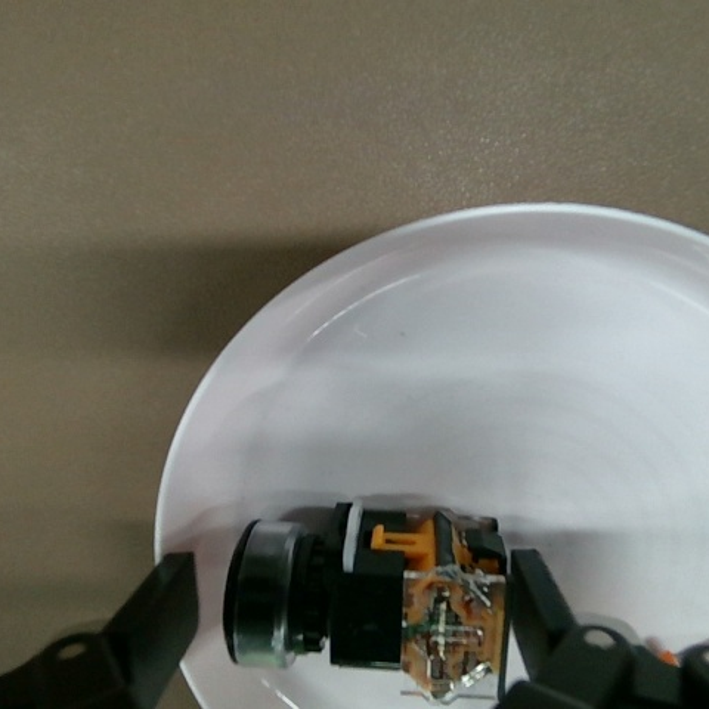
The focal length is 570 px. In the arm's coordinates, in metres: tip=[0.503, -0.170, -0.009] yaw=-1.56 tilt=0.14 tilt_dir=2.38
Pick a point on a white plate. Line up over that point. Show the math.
White plate: pixel (596, 377)
Spot straight below the gripper: (352, 564)
Offset right in the picture ≈ 0.064 m
Offset up in the picture ≈ 0.057 m
Picture right, in the arm's axes = (cos(yaw), sin(yaw)) = (cos(-1.56), sin(-1.56)) = (0.011, -1.000)
Picture up, in the arm's axes = (-sin(yaw), cos(yaw)) = (1.000, 0.011)
Move = offset right × picture right + offset up × picture up = 0.064 × (0.011, -1.000) + 0.057 × (1.000, 0.011) = (0.058, -0.063) m
Target = tip + move = (0.503, -0.170) + (0.058, -0.063) = (0.561, -0.233) m
Distance to move = √(0.058² + (-0.063)²) = 0.086 m
Lined up before the move (within 0.02 m)? 0.086 ≥ 0.02, so no
